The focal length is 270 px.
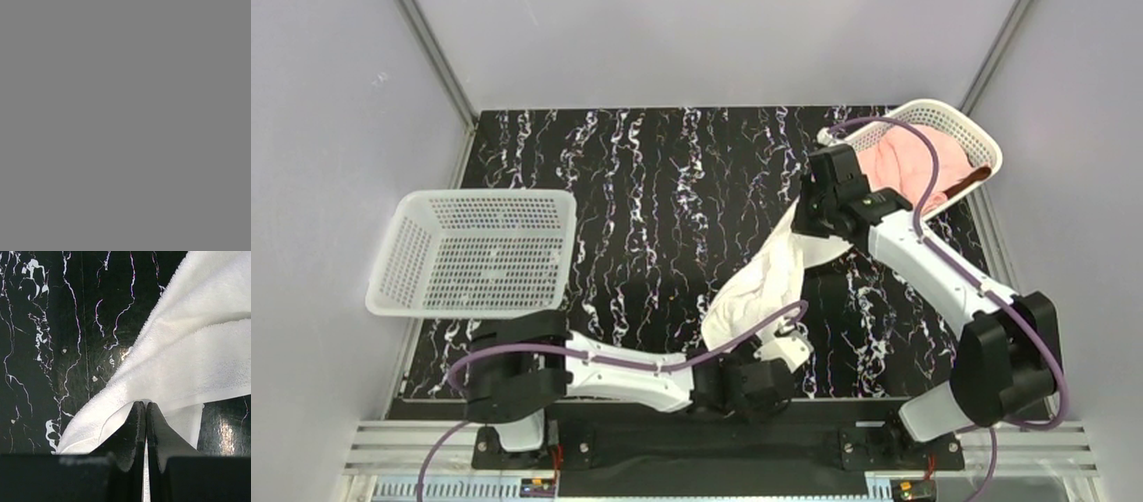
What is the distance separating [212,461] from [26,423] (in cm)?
35.6

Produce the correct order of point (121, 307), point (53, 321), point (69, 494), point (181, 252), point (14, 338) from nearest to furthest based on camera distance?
1. point (69, 494)
2. point (181, 252)
3. point (121, 307)
4. point (53, 321)
5. point (14, 338)

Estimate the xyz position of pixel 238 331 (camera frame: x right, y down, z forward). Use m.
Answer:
(0.095, -0.038, 0.219)

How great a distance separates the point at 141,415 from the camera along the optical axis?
12.2cm

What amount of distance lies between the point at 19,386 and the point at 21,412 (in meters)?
0.03

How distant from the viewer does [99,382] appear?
31.1 cm

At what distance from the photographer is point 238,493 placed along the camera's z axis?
0.03m

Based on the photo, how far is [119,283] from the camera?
0.928 ft

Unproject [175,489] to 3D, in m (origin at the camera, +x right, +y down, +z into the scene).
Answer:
(0.006, 0.015, 0.034)

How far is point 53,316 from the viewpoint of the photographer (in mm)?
317

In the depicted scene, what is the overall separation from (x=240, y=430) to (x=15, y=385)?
274 millimetres

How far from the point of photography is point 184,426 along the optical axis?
0.28 meters

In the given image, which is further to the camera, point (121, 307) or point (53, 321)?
point (53, 321)

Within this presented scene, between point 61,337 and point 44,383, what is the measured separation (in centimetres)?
6.3

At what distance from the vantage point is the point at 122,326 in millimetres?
290

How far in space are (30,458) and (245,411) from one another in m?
0.26

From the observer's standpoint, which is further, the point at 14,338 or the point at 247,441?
the point at 14,338

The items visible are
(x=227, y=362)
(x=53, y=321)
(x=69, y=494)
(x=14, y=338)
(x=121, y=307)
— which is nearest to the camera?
(x=69, y=494)

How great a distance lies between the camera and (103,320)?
0.970 feet

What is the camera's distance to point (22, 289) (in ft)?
1.07

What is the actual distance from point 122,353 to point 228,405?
0.12m

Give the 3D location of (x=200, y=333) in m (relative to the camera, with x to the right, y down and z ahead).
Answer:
(0.068, -0.040, 0.240)
